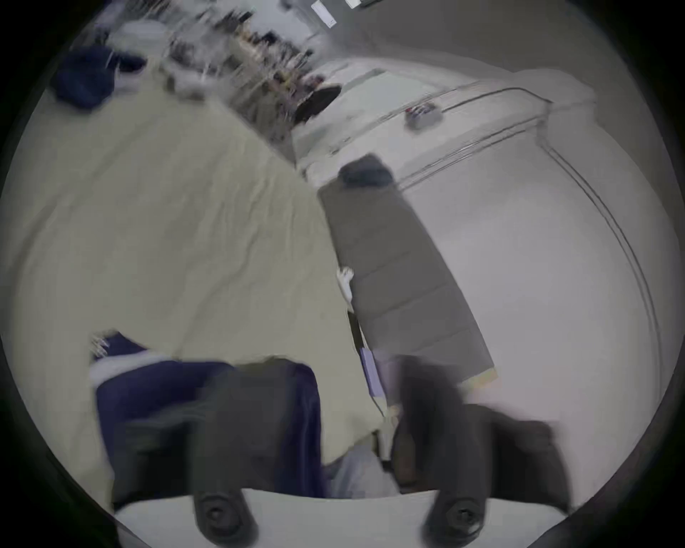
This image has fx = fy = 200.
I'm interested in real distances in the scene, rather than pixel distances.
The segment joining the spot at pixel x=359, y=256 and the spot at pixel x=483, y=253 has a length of 1.559 m.
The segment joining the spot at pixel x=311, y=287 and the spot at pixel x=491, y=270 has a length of 1.823 m.
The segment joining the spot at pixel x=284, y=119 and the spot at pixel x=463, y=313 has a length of 3.381 m.
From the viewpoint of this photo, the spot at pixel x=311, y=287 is 0.561 m away.
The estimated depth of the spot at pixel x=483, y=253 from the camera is 1.660 m.
